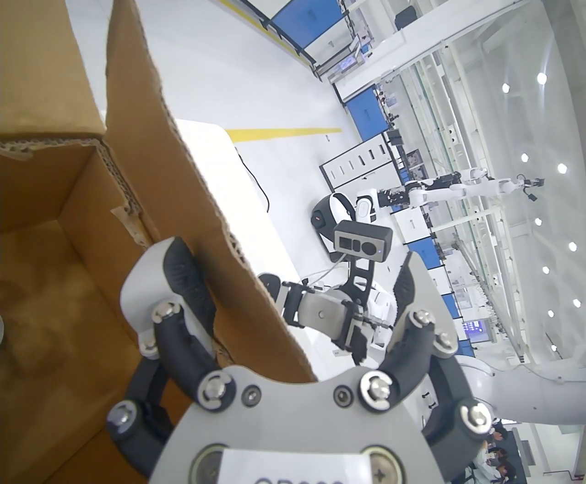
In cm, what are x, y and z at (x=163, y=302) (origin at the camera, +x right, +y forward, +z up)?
(-4.9, 7.8, -2.2)

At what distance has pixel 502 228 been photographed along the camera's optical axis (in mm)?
4703

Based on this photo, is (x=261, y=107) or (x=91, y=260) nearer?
(x=91, y=260)

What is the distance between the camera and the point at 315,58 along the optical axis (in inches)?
156.87

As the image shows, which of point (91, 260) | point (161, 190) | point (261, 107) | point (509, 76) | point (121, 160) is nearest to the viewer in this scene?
point (161, 190)

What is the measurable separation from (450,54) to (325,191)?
194.72 inches

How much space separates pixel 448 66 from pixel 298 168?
16.867ft

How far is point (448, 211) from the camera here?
522.3cm

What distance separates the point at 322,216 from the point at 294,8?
2.834 meters

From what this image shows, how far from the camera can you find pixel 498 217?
15.448ft

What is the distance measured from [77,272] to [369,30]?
21.046ft

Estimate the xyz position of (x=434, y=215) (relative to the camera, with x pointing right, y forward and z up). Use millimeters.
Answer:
(3421, 5370, 674)

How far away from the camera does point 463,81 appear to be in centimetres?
449.5

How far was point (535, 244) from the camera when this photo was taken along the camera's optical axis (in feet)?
14.624

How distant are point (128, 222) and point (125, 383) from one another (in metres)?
0.201

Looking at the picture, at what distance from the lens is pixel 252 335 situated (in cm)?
11.0

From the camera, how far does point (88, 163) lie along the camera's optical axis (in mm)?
159

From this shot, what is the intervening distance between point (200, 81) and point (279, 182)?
91.7cm

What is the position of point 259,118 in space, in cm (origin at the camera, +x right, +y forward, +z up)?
(-34.9, 198.2, 113.9)

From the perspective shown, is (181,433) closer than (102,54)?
Yes

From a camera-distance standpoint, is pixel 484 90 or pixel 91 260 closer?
pixel 91 260

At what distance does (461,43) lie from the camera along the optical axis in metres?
4.263

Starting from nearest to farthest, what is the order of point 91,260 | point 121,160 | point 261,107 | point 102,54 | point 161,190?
point 161,190
point 121,160
point 91,260
point 102,54
point 261,107
